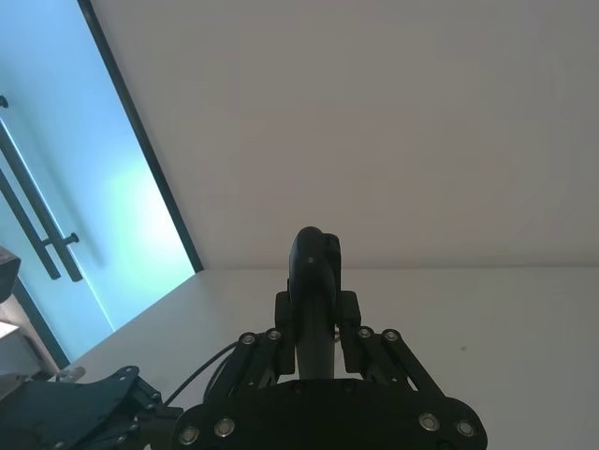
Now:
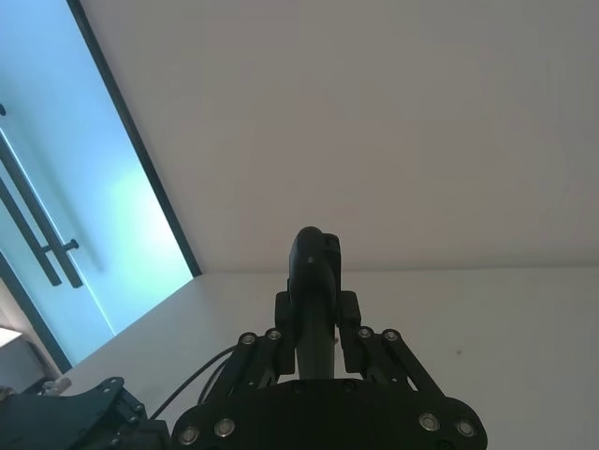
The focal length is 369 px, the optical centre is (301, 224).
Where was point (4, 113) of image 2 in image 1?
[6, 106]
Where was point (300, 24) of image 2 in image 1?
[310, 27]
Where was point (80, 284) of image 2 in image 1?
[80, 278]
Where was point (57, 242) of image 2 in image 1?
[57, 235]
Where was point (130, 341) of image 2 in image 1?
[134, 335]
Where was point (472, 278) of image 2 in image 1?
[472, 279]
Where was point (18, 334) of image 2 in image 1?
[14, 327]
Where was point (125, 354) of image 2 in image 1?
[130, 348]
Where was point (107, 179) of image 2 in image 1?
[110, 174]
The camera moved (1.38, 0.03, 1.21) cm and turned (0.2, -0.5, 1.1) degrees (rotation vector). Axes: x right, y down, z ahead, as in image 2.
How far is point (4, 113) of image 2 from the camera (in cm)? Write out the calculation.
In image 1: (6, 106)
Lens distortion: small
With the camera's turn undone = (6, 106) rotated by (-0.2, 0.5, -1.1) degrees = (9, 114)
Disparity in x = 9 - 4 = 5 px, too small to triangulate
Estimated depth ≈ 136.2 cm
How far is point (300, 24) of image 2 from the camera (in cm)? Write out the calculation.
In image 1: (310, 27)
Lens distortion: small
With the camera's turn undone = (310, 27) rotated by (-0.2, 0.5, -1.1) degrees = (309, 28)
Disparity in x = 309 - 300 = 9 px, too small to triangulate
Estimated depth ≈ 56.5 cm
